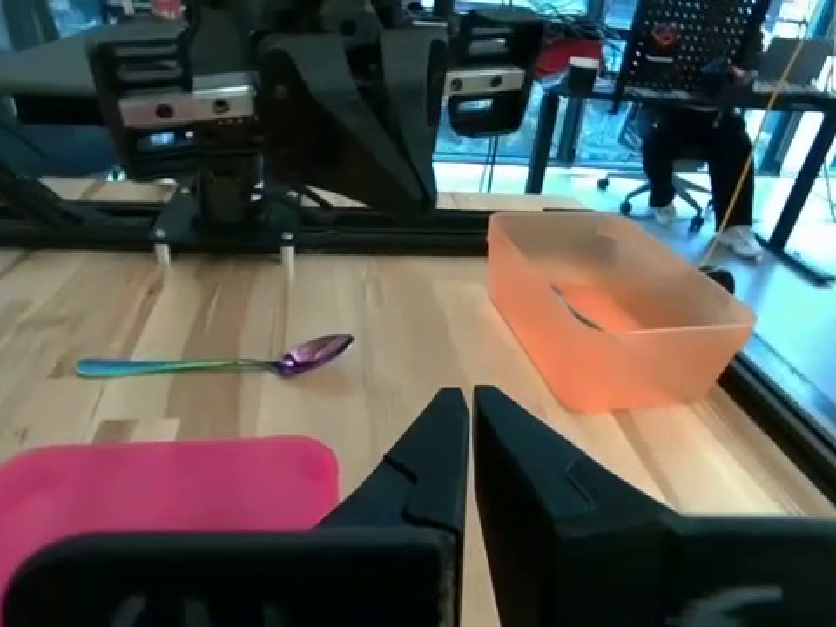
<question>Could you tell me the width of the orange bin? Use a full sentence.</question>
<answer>Width-wise, the orange bin comes in at 19.6 centimetres.</answer>
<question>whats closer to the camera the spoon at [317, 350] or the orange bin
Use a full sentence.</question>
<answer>Looking at the spoon at [317, 350] and the orange bin, what sits nearer the lens is the orange bin.</answer>
